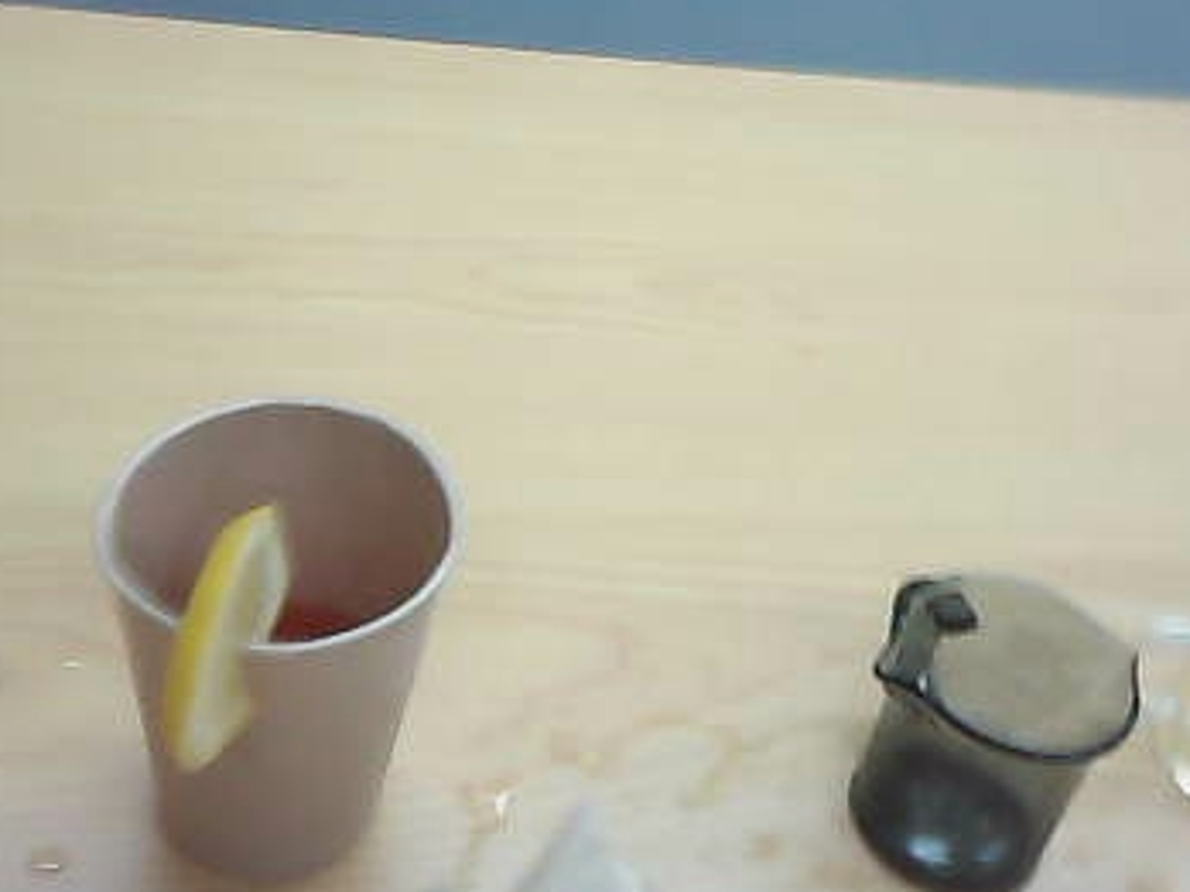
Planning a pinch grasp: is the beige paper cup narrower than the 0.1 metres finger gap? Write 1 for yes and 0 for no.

1

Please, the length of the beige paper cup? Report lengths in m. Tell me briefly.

It comes to about 0.109 metres.

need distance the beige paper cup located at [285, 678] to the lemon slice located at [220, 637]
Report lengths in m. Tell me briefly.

Roughly 0.031 metres.

